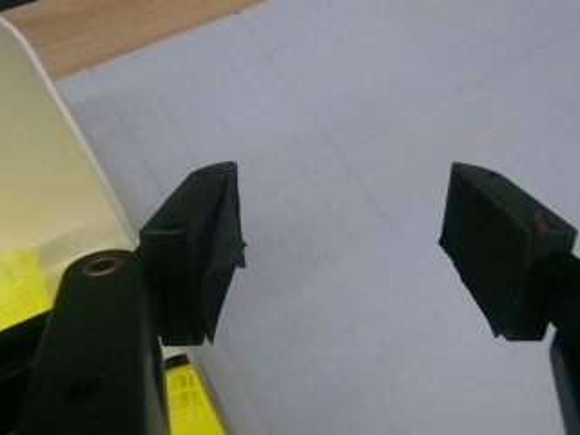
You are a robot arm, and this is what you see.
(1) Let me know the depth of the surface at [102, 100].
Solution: around 29.4 cm
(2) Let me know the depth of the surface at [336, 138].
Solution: around 29.2 cm
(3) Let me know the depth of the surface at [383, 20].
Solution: around 33.3 cm
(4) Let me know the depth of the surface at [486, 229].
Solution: around 8.7 cm
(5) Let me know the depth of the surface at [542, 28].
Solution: around 34.0 cm
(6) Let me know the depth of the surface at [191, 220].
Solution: around 8.1 cm
